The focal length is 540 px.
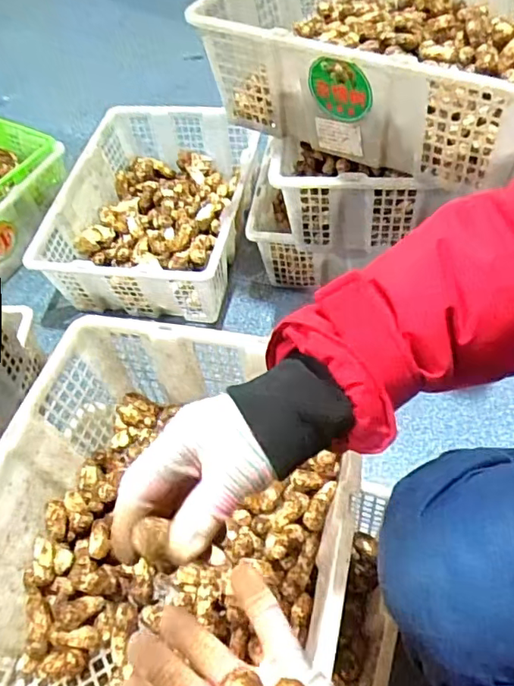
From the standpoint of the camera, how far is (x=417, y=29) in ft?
2.501

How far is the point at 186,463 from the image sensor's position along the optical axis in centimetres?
31.2

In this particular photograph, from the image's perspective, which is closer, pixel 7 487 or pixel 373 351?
pixel 373 351

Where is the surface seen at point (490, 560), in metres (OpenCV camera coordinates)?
(0.133, 0.124, 0.310)

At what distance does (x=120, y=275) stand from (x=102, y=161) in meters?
0.346

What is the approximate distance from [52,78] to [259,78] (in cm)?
109.0

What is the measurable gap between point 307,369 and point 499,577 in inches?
6.24

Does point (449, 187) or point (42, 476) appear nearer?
point (42, 476)

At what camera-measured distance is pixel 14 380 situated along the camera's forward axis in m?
0.769

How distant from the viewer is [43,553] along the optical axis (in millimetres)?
585

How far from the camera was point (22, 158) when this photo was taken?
1.138m

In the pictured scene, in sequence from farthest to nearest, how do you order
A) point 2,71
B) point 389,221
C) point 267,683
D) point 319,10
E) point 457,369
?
point 2,71 → point 319,10 → point 389,221 → point 457,369 → point 267,683

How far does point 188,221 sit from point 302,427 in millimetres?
825

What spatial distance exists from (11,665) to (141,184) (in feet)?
2.914

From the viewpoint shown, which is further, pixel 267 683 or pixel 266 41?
pixel 266 41

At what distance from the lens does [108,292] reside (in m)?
0.986

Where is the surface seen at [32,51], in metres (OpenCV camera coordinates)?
(-0.629, -0.813, 1.520)

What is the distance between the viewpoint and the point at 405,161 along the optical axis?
2.402 ft

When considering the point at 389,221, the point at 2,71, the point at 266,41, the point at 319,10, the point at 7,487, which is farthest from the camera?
the point at 2,71

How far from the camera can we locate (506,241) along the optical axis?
0.323 m

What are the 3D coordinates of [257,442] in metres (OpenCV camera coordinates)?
(0.000, 0.056, 0.303)

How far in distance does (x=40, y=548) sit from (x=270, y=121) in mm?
628

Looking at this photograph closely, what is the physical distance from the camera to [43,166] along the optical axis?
1101 millimetres
